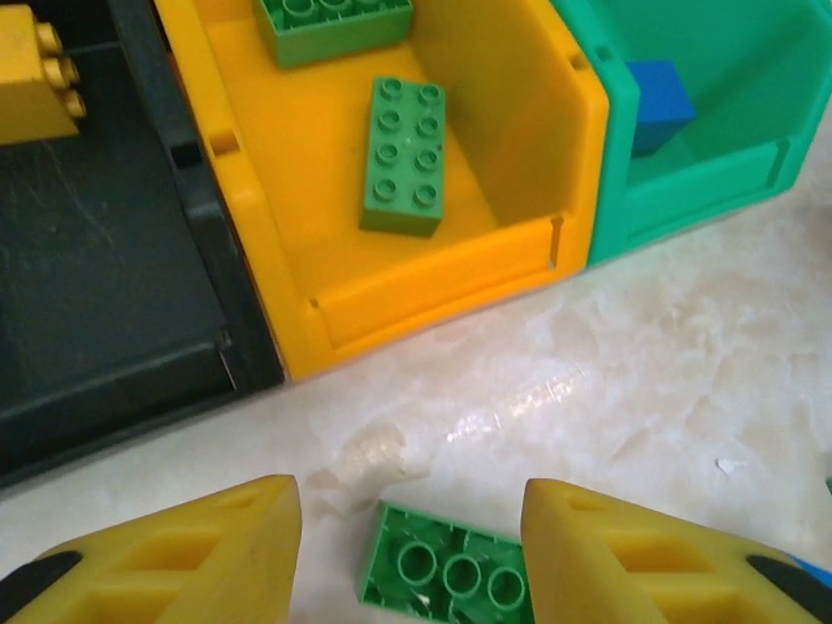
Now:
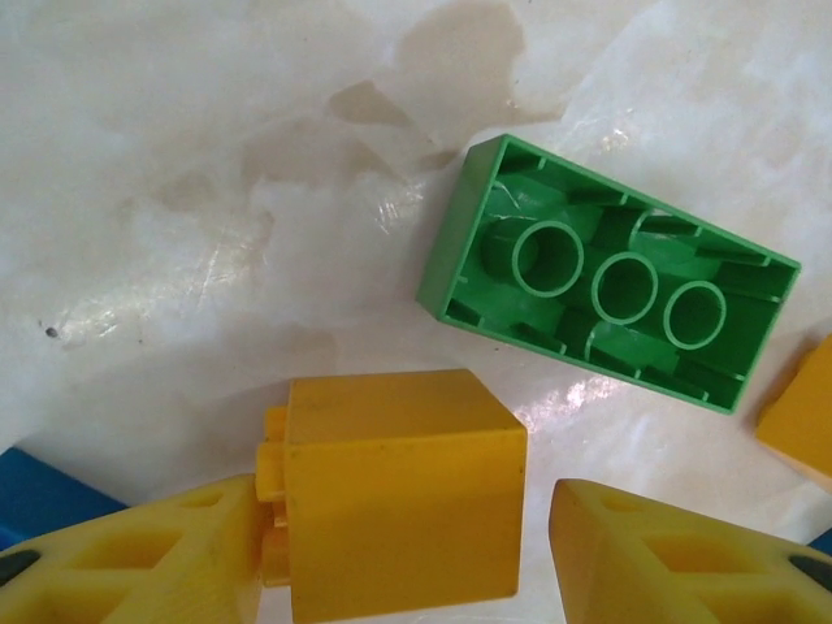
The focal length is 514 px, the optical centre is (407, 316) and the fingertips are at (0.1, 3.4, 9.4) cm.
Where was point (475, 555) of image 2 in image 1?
out of view
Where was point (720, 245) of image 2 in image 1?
[516, 543]
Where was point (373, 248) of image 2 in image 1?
[330, 559]
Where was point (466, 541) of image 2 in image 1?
out of view
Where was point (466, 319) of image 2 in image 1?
[375, 600]
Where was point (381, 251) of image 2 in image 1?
[335, 559]
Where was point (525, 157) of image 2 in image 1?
[399, 512]
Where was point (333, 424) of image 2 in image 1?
out of view
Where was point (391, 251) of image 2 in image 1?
[340, 559]
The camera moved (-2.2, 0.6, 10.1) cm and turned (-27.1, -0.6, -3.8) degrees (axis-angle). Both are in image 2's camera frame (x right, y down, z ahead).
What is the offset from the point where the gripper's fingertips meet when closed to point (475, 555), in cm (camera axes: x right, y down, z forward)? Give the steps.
Same point in image 1: out of view, so can't triangulate
Depth by eye ~ 8.0 cm
Right of the camera = (x - centre x) * depth / focal length = (475 - 407) * 8.0 / 514 = 1.1 cm
Down from the camera = (y - centre y) * depth / focal length = (555 - 316) * 8.0 / 514 = 3.7 cm
From the fingertips = (right, down, depth) - fingertips = (1.1, 3.7, 8.0) - (0.1, 3.4, 9.4) = (1.0, 0.3, -1.4) cm
Is that point where the fingertips would close? yes
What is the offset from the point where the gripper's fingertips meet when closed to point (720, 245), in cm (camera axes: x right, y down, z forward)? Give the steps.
Same point in image 1: (516, 543)
Lens distortion: small
Corrected for the turn = (516, 543) rotated by (27.1, 0.6, 3.8) degrees = (506, 293)
Disparity in x = 506 - 720 = -214 px
Pixels from centre = 506 - 407 = 99 px
Depth = (focal length * move right - pixels from centre * move ahead) / disparity = (514 * (-2.2) - 99 * 10.1) / (-214) = (-1130.8 - 999.9) / (-214) = -2130.7 / (-214) = 10.0 cm
Right of the camera = (x - centre x) * depth / focal length = (720 - 407) * 10.0 / 514 = 6.1 cm
Down from the camera = (y - centre y) * depth / focal length = (245 - 316) * 10.0 / 514 = -1.4 cm
From the fingertips = (right, down, depth) - fingertips = (6.1, -1.4, 10.0) - (0.1, 3.4, 9.4) = (6.0, -4.8, 0.6) cm
Is that point where the fingertips would close? no
